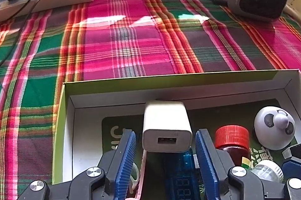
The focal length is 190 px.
Q1. Looking at the picture, what's the actual width of the white charger near (x=167, y=126)? A rough figure will do. Don't use digits.
A1. Three centimetres

Q2. What's the distance to the white charger near (x=167, y=126) from the camera position? A rough figure will do. Don't use digits.
A2. Thirteen centimetres

Q3. Find the distance between the box near (x=296, y=81) and the camera. A rough figure will do. Don't use digits.
A3. Nineteen centimetres

